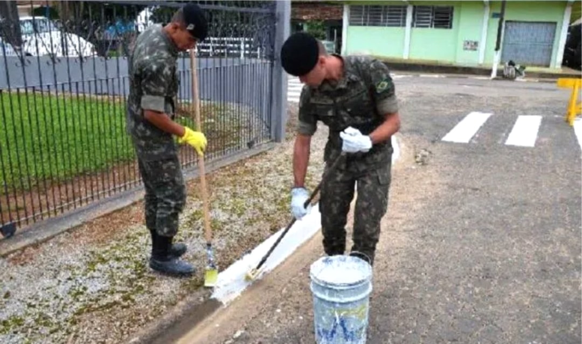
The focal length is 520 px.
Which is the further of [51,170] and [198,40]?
[51,170]

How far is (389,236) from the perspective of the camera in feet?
15.4

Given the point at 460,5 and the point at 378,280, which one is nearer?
the point at 378,280

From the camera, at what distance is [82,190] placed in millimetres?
5195

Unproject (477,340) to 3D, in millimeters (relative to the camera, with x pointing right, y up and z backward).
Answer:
(1101, -998, -3092)

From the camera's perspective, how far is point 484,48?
891 inches

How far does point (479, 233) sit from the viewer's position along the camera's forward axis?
4.75 m

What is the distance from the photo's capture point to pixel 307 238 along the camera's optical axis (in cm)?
466

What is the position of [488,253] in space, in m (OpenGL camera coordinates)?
(1.63, -0.67, -4.32)

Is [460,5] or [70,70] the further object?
[460,5]

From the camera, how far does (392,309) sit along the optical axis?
3.42 metres

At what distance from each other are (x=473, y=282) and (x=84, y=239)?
9.93 feet

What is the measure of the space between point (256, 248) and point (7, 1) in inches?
103

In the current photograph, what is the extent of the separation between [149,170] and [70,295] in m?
0.95

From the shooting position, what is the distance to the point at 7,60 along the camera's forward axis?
395 centimetres

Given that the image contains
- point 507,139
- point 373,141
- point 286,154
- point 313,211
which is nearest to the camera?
point 373,141

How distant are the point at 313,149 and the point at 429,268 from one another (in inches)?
154

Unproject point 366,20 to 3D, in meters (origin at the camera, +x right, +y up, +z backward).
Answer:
(3.57, 7.16, -24.62)

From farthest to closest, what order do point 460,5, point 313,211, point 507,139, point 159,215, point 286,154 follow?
point 460,5
point 507,139
point 286,154
point 313,211
point 159,215

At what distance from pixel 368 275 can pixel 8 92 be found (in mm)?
3197

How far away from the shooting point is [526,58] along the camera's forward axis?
2241cm

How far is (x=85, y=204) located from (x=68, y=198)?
0.16 metres

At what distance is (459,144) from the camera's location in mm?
8375
